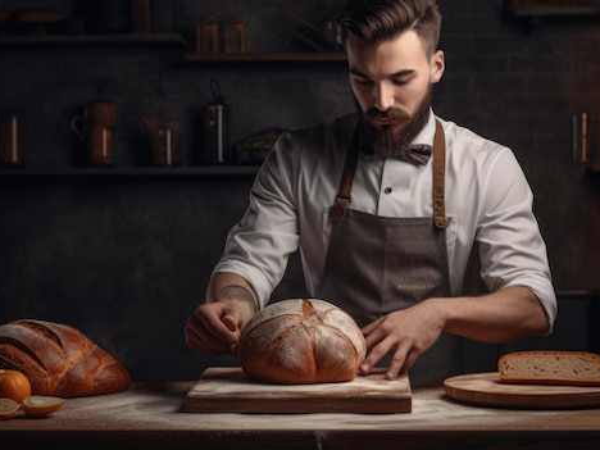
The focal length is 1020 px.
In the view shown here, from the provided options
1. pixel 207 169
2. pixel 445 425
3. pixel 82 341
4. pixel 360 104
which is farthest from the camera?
pixel 207 169

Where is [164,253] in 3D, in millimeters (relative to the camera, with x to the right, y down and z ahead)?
(-598, 125, 4535)

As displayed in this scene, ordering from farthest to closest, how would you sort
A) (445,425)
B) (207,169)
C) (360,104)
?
(207,169) → (360,104) → (445,425)

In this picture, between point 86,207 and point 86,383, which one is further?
point 86,207

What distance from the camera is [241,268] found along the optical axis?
7.86ft

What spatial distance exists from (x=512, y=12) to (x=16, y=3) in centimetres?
215

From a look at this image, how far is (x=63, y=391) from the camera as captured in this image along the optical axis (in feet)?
5.96

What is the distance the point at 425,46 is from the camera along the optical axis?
2287 millimetres

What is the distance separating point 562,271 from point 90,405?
308 centimetres

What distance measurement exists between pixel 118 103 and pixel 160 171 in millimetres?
403

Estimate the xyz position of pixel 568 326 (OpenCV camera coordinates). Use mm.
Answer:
(1083, 408, 4075)

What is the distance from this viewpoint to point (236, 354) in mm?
1889

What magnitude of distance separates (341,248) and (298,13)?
2.17 metres

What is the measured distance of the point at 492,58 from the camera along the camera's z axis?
14.4ft

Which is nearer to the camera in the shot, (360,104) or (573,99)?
(360,104)

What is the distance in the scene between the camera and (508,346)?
3978 millimetres

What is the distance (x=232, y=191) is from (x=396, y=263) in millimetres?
2133

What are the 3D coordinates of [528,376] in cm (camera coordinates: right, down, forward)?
(40, 27, 178)

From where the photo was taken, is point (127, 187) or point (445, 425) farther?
point (127, 187)

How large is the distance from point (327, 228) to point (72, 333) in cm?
81

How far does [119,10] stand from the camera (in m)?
4.33

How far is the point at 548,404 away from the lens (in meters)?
1.66

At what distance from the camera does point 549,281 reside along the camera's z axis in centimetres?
227
